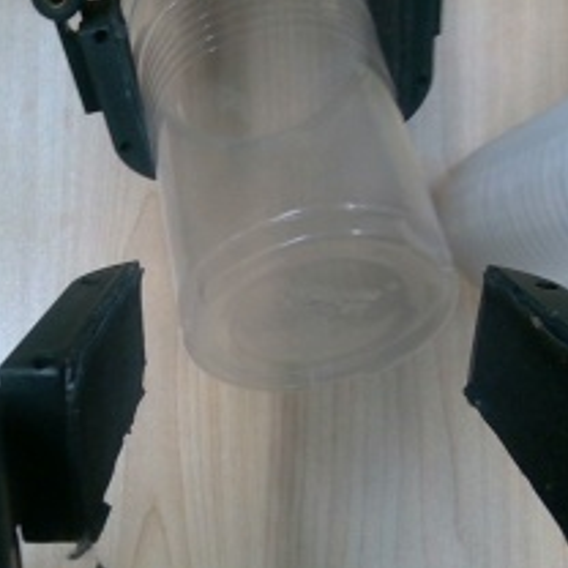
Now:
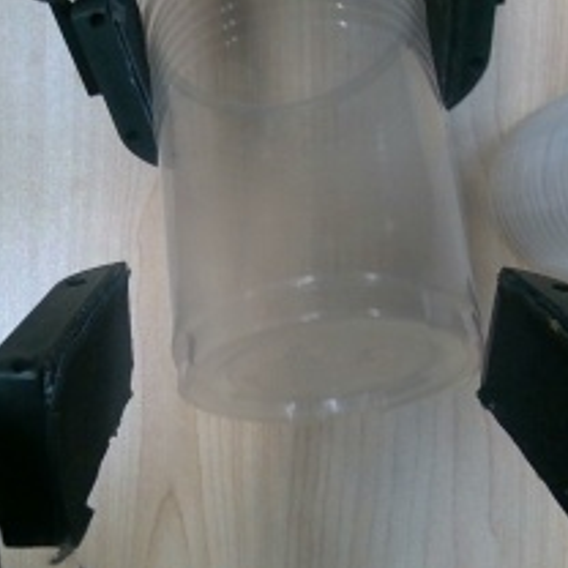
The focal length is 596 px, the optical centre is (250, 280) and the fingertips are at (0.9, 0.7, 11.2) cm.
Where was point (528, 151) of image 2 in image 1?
[470, 185]
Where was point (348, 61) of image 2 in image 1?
[318, 84]
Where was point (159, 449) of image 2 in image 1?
[143, 465]
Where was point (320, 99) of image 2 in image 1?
[296, 121]
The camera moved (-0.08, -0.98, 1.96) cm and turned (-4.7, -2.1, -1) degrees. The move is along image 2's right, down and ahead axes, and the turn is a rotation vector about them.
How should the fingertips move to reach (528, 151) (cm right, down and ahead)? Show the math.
In image 1: (470, 185)
Lens distortion: small
Corrected for the turn = (470, 185) rotated by (4.7, 2.1, 1) degrees = (501, 137)
Disparity in x = 501 - 528 = -27 px
Pixels from centre = 501 - 250 = 251 px
Depth = (focal length * move right - pixels from centre * move ahead) / disparity = (596 * (-0.08) - 251 * 1.96) / (-27) = (-47.68 - 491.96) / (-27) = -539.64 / (-27) = 20.0 cm
Right of the camera = (x - centre x) * depth / focal length = (528 - 250) * 20.0 / 596 = 9.3 cm
Down from the camera = (y - centre y) * depth / focal length = (151 - 280) * 20.0 / 596 = -4.3 cm
From the fingertips = (right, down, depth) - fingertips = (9.3, -4.3, 20.0) - (0.9, 0.7, 11.2) = (8.4, -5.0, 8.8) cm
Is that point where the fingertips would close? no
